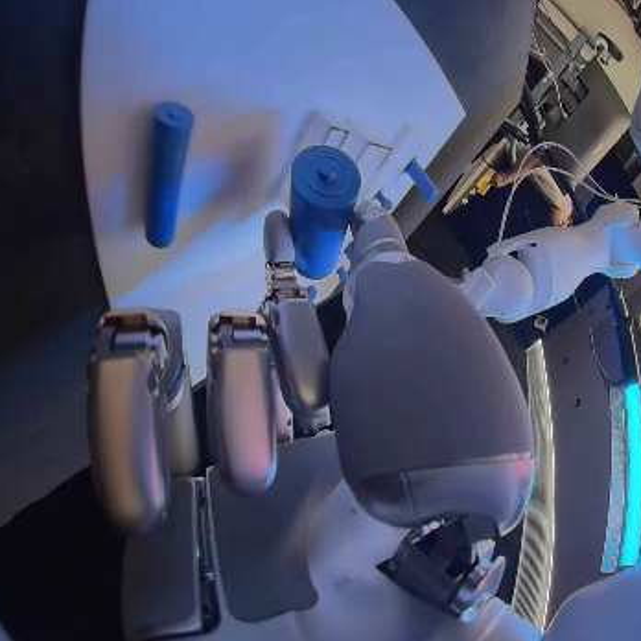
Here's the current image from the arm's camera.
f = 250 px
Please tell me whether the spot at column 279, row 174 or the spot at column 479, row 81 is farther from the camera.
I think the spot at column 479, row 81.

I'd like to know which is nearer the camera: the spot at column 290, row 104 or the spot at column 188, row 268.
Going with the spot at column 290, row 104.

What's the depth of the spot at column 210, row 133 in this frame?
Approximately 8.6 cm.

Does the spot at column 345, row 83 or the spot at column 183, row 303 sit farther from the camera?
The spot at column 183, row 303 sits farther back.

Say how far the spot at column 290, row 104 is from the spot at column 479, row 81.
27.6 cm

